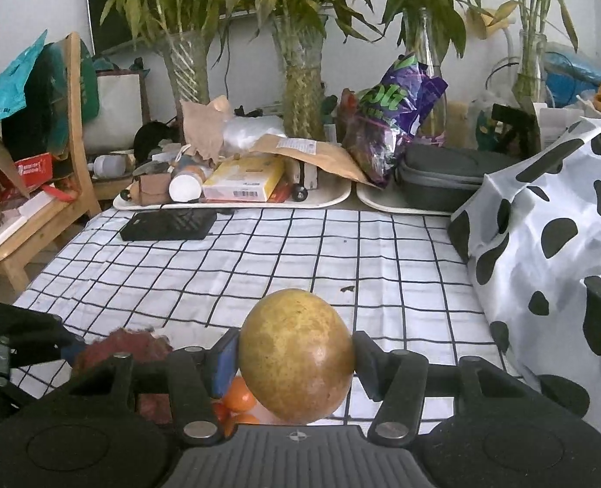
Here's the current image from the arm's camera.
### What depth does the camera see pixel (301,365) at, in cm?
Approximately 11.0 centimeters.

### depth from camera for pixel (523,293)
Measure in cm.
Approximately 25.7 centimeters.

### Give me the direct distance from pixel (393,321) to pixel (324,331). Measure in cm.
Approximately 19.1 centimeters.

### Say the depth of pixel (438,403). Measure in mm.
Approximately 211 millimeters.

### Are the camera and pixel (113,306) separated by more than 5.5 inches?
Yes.

